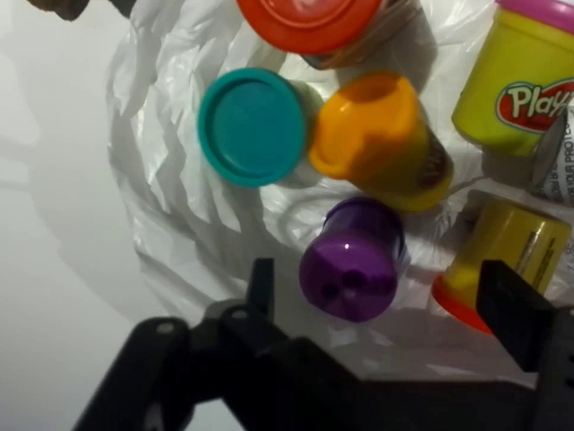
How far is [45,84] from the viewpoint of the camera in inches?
11.07

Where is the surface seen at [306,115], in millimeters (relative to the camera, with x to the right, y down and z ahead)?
(8, -43, 189)

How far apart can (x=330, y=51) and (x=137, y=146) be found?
120 mm

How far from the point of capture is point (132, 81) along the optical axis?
20.8 cm

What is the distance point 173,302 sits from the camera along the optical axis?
0.178 meters

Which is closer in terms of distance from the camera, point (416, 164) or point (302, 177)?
point (416, 164)

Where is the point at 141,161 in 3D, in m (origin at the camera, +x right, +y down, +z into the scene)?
(-0.068, -0.025, 0.207)

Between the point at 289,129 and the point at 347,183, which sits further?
the point at 347,183

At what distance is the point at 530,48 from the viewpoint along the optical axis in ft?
0.516

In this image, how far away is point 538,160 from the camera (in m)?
0.193

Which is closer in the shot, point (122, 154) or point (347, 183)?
point (122, 154)

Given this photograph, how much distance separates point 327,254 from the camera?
0.199 meters

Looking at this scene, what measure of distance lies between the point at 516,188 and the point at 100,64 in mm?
243

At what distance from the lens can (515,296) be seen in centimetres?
13.4

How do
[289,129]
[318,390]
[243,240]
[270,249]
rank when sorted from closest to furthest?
[318,390]
[289,129]
[243,240]
[270,249]

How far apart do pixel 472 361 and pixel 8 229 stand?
0.334 metres

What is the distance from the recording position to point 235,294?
7.04 inches

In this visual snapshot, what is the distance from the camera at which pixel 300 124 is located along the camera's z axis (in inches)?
7.32

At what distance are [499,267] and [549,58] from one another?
0.078 meters

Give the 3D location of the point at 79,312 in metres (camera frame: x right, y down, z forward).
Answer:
(-0.162, 0.076, 0.347)

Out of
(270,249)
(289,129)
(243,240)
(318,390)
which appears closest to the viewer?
(318,390)

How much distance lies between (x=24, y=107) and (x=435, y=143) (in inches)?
10.23

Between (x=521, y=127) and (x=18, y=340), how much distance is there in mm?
409
